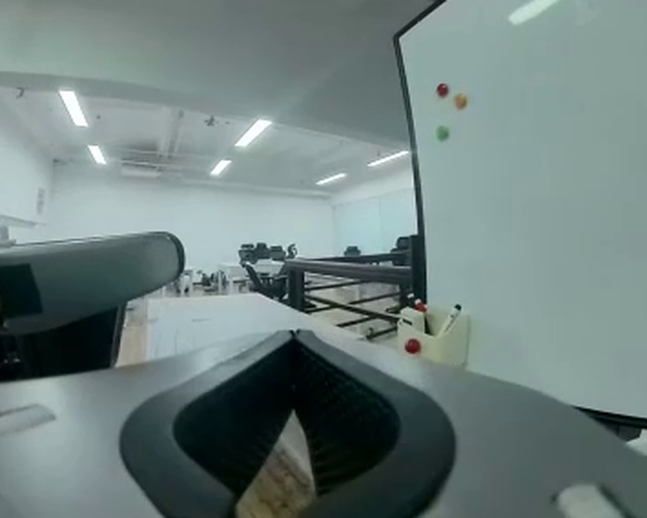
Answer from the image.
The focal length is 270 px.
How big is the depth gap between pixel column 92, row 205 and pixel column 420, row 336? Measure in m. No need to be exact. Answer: around 3.8 m
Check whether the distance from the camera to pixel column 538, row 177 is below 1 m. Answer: yes
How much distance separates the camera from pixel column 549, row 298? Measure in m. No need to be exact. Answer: around 0.4 m
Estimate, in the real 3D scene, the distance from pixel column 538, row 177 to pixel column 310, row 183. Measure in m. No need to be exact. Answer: around 5.3 m
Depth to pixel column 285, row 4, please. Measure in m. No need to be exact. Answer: around 1.8 m
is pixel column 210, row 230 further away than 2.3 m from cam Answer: yes
